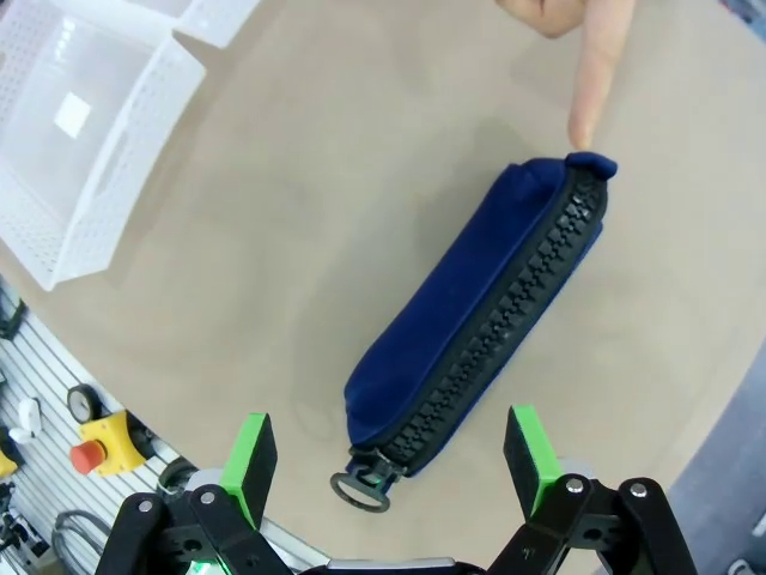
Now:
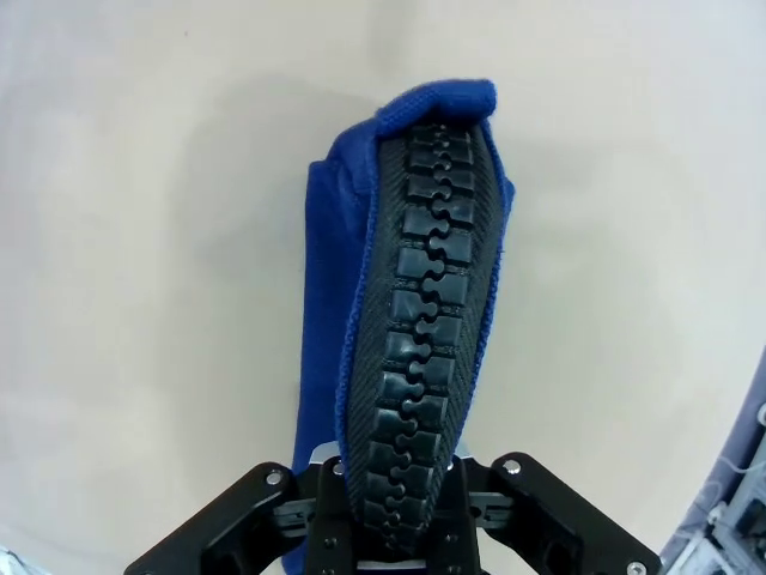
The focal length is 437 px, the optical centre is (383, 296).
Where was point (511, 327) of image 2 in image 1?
[566, 304]
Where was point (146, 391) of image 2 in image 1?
[329, 262]
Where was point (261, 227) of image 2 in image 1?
[450, 193]
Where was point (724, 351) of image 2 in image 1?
[698, 386]
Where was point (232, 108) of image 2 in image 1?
[457, 124]
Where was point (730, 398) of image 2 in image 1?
[697, 427]
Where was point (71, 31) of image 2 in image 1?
[366, 30]
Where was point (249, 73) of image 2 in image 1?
[472, 110]
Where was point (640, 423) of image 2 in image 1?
[628, 411]
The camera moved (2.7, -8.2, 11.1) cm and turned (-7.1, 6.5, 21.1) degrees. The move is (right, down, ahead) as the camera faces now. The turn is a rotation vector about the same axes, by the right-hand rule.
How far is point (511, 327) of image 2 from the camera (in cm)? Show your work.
Same point in image 1: (566, 304)
Lens distortion: too large to triangulate
Estimated depth ≈ 17.7 cm
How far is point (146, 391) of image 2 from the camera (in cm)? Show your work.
Same point in image 1: (329, 262)
Lens distortion: too large to triangulate
Estimated depth ≈ 17.9 cm
